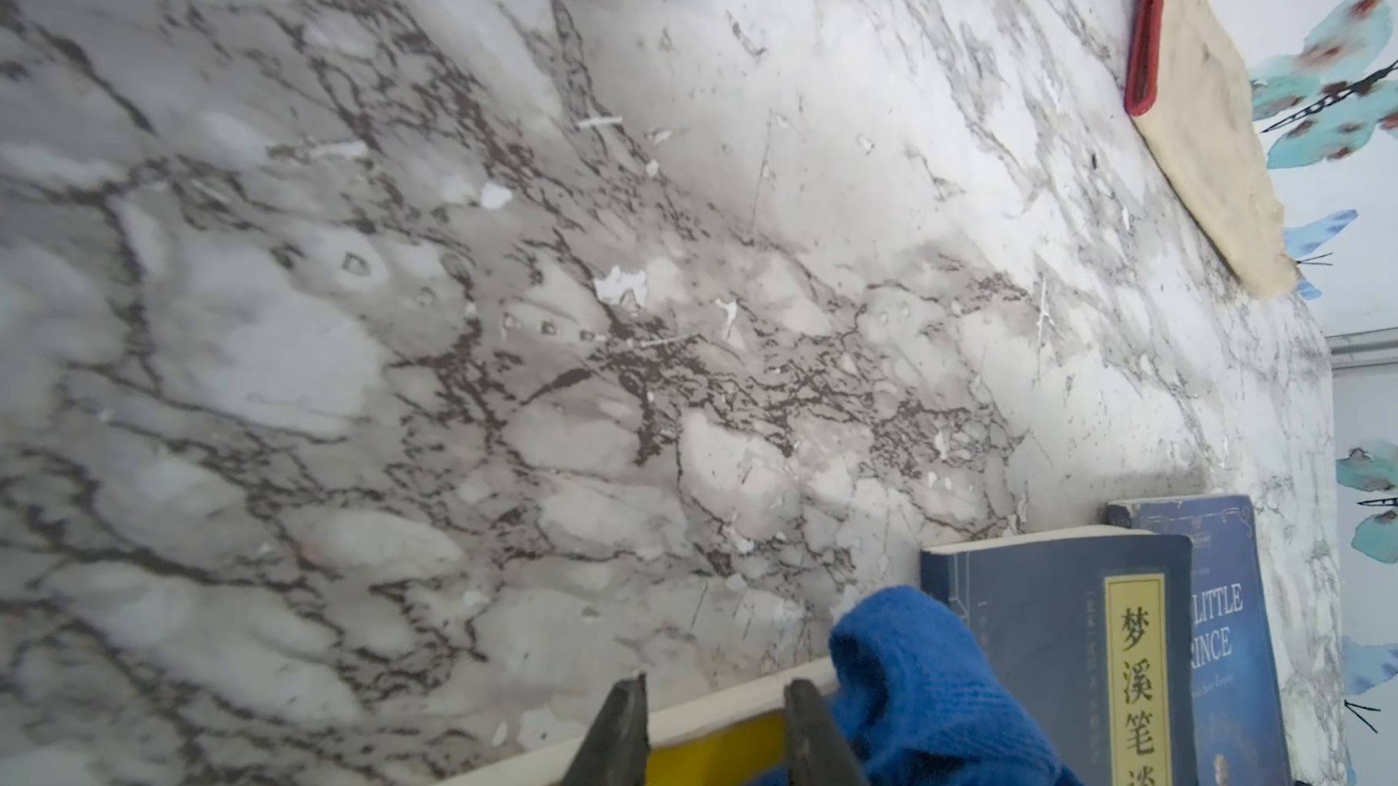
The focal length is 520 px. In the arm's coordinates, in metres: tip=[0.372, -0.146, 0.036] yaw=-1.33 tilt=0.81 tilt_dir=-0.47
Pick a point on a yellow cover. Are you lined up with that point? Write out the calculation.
Yellow cover: at (702, 785)
Where the gripper would land if lowered vertically: (647, 665)
Error right in the picture ≈ 0.001 m
Error up in the picture ≈ -0.015 m
Picture right, in the arm's axes = (cos(yaw), sin(yaw)) = (cos(-1.33), sin(-1.33)) = (0.238, -0.971)
Picture up, in the arm's axes = (-sin(yaw), cos(yaw)) = (0.971, 0.238)
Move = error right · picture right + error up · picture up = 0.001 · (0.238, -0.971) + (-0.015) · (0.971, 0.238) = (-0.014, -0.005) m
New position = tip + move = (0.372, -0.146) + (-0.014, -0.005) = (0.358, -0.151) m
Length of the move = √((-0.014)² + (-0.005)²) = 0.015 m
Lined up (within 0.02 m)? 0.015 < 0.02, so yes
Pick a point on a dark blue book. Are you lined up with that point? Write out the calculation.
Dark blue book: at (1061, 639)
Where the gripper would land if lowered vertically: (647, 665)
Error right in the picture ≈ 0.150 m
Error up in the picture ≈ -0.015 m, after correcting for the viewing angle (in raw pixels, the point is above the landing spot)
Picture right, in the arm's axes = (cos(yaw), sin(yaw)) = (cos(-1.33), sin(-1.33)) = (0.238, -0.971)
Picture up, in the arm's axes = (-sin(yaw), cos(yaw)) = (0.971, 0.238)
Move = error right · picture right + error up · picture up = 0.150 · (0.238, -0.971) + (-0.015) · (0.971, 0.238) = (0.021, -0.149) m
New position = tip + move = (0.372, -0.146) + (0.021, -0.149) = (0.393, -0.295) m
Length of the move = √(0.021² + (-0.149)²) = 0.150 m
Lined up (within 0.02 m)? 0.150 ≥ 0.02, so no
